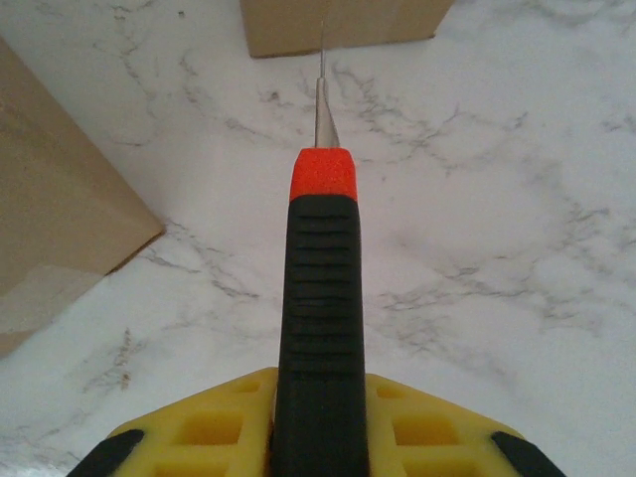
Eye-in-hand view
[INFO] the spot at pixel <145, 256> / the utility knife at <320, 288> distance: 20.1 centimeters.
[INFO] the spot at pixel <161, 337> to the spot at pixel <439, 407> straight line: 19.9 centimeters.
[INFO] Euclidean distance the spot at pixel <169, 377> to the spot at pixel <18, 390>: 8.3 centimeters.
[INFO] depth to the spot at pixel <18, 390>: 22.0 centimeters.
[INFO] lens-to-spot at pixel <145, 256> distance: 23.9 centimeters.
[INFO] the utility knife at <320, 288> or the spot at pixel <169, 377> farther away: The spot at pixel <169, 377>.
